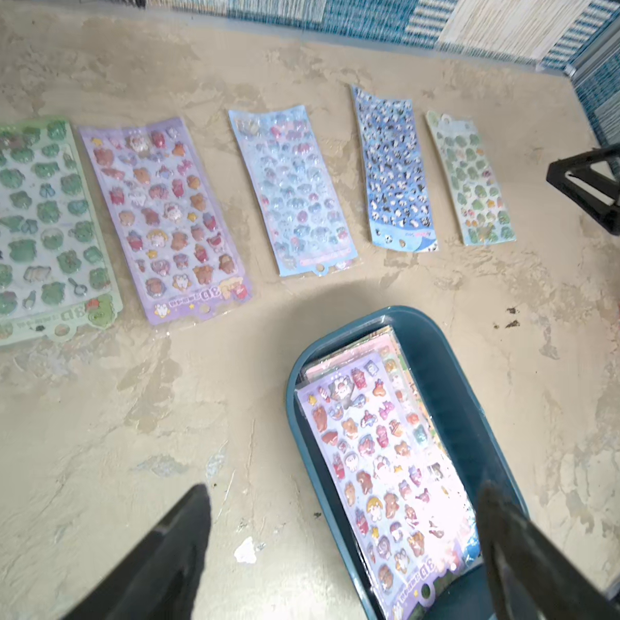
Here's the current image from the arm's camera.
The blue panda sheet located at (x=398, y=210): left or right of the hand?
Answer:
Right, I think.
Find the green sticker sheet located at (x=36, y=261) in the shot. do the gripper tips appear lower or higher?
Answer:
The gripper tips are lower in the shot.
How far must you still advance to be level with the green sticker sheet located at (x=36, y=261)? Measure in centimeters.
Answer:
About 21.0 cm.
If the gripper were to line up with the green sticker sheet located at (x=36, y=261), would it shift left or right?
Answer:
Left, no doubt.
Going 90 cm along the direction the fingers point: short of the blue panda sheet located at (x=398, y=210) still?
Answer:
No.
